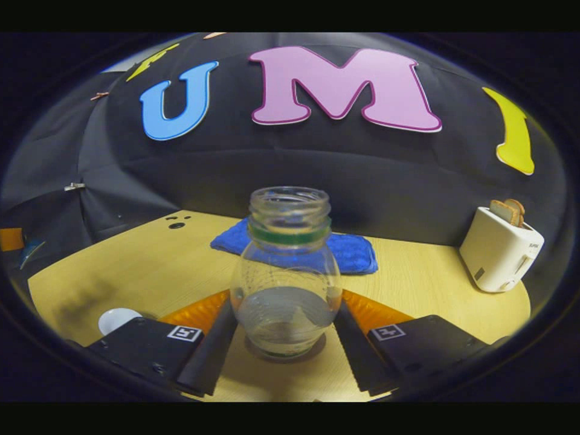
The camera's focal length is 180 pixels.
* **the spot at (321, 365) behind the spot at (177, 329) (depth):** 5.6 centimeters
* **measured depth of the spot at (304, 162):** 37.2 centimeters
* **the spot at (353, 298) distance to camera:** 11.8 centimeters
* **estimated depth of the spot at (434, 221):** 33.0 centimeters
* **the spot at (258, 182) vs the spot at (243, 293) farther:** The spot at (258, 182)
* **dist the spot at (258, 182) to the spot at (321, 365):** 42.9 centimeters
